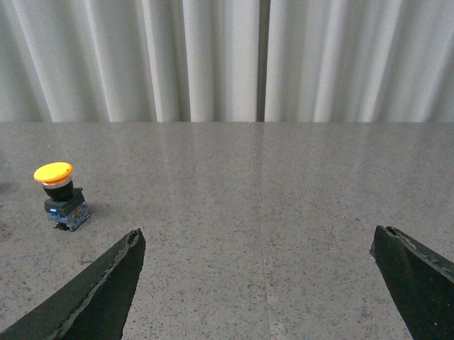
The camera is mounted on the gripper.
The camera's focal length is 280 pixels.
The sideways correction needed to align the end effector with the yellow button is 200 millimetres to the left.
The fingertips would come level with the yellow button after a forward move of 192 millimetres.
